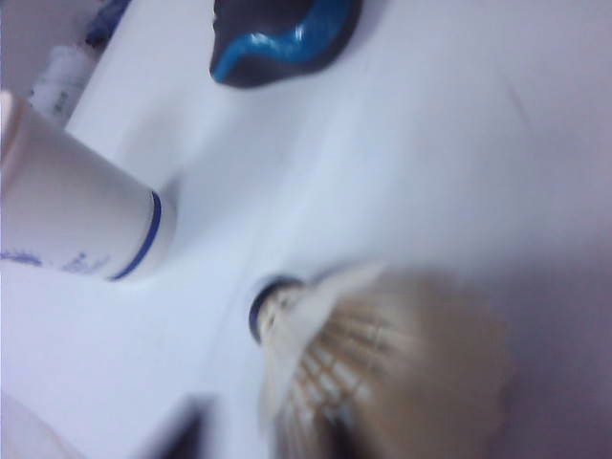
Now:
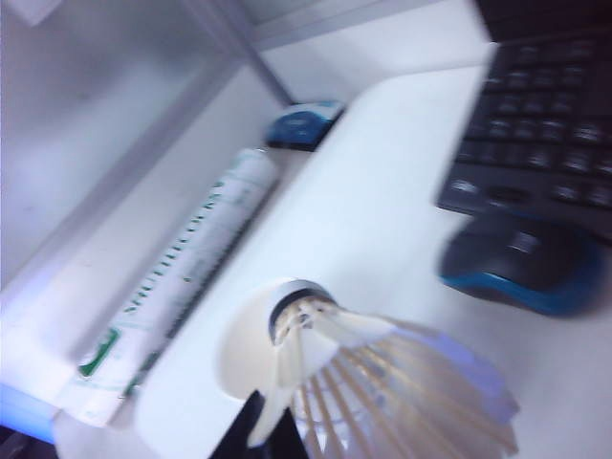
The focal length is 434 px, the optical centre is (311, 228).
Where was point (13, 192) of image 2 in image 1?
out of view
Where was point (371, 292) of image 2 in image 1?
[167, 126]
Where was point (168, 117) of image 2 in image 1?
out of view
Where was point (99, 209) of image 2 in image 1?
out of view
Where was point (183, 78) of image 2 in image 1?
out of view
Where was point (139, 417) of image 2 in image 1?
out of view
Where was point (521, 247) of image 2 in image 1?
out of view
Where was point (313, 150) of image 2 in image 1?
hidden
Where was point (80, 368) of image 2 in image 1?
out of view
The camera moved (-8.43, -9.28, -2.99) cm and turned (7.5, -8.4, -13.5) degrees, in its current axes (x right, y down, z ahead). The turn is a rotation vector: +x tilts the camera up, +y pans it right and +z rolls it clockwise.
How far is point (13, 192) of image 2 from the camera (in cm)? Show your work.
In image 1: out of view, so can't triangulate
Depth by eye ~ 54.3 cm
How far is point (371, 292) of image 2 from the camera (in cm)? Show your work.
In image 1: (167, 126)
Lens distortion: small
Corrected for the turn = (167, 126) rotated by (-7.5, 8.4, 13.5) degrees = (256, 165)
Shift in y = 165 - 292 = -127 px
Pixels from centre = 165 - 228 = -63 px
Depth = (focal length * move down - pixels from centre * move ahead) / shift = (434 * (-9.28) - (-63) * (-2.99)) / (-127) = (-4027.52 - 188.37) / (-127) = -4215.89 / (-127) = 33.2 cm
